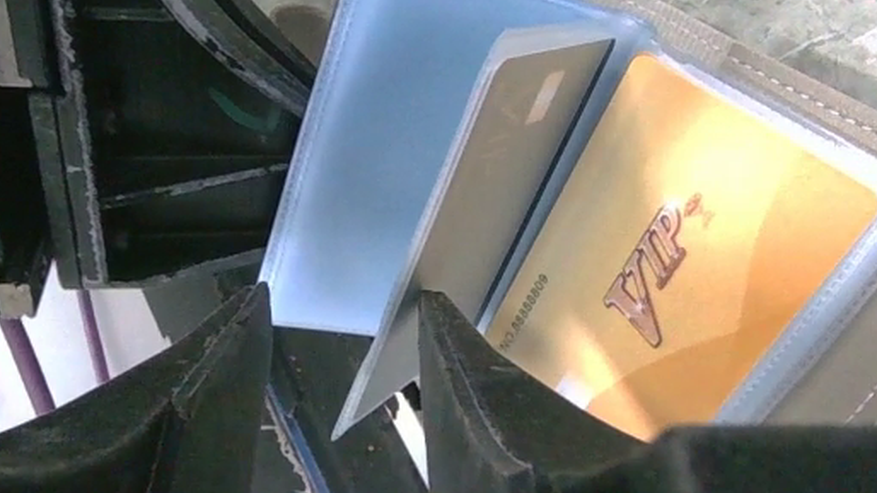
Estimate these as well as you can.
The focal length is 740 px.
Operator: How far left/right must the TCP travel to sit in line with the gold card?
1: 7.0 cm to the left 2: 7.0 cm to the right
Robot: 2
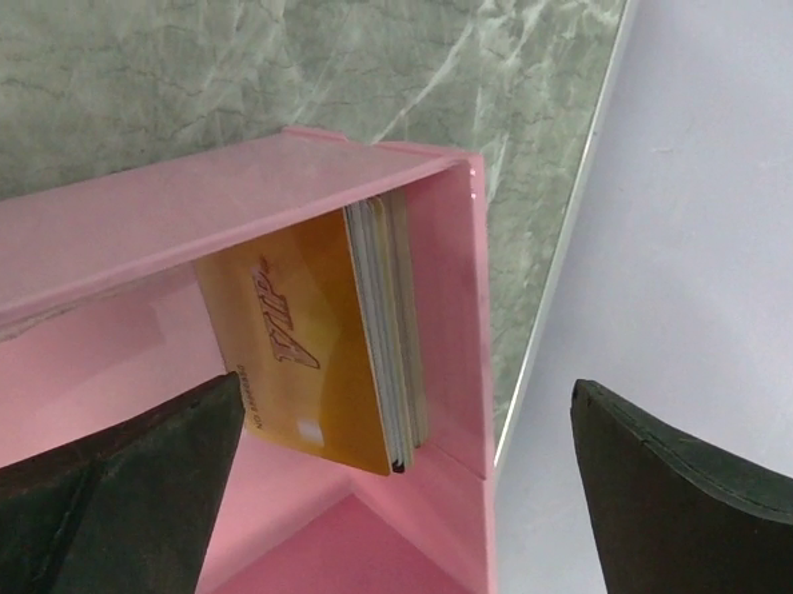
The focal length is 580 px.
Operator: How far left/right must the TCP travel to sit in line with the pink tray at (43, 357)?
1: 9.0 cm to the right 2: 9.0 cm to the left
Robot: 2
